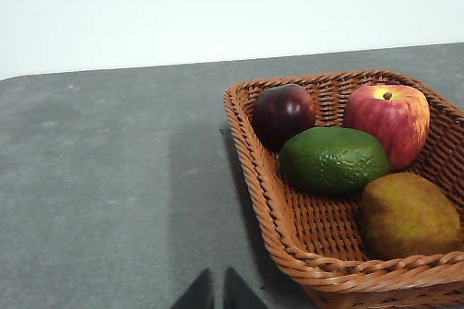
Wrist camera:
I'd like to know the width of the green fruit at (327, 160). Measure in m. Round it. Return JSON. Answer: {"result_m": 0.05}
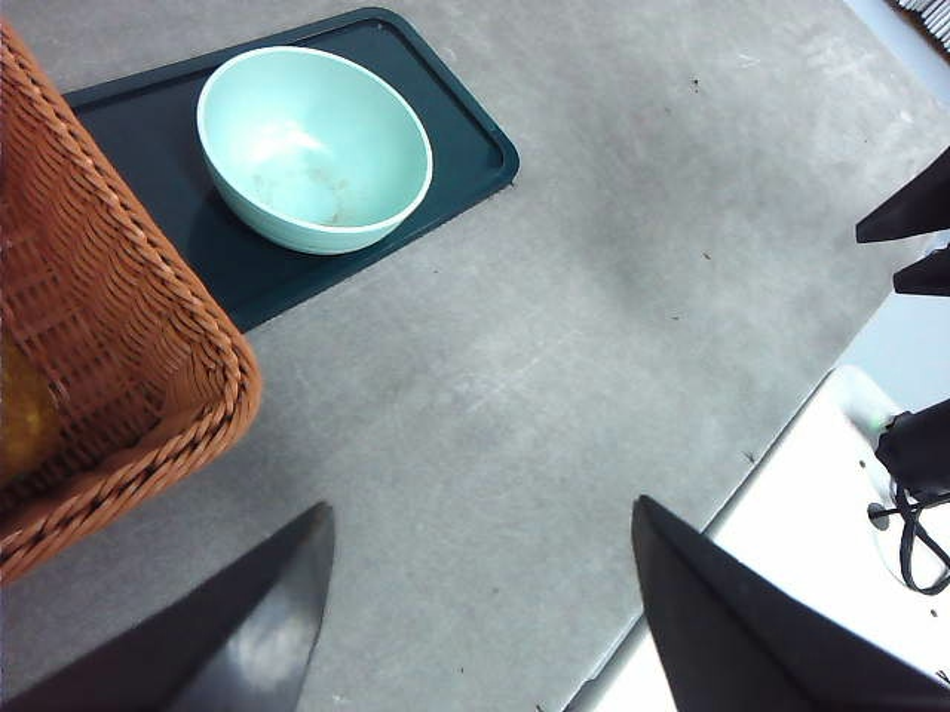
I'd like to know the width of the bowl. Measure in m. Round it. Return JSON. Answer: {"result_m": 0.12}
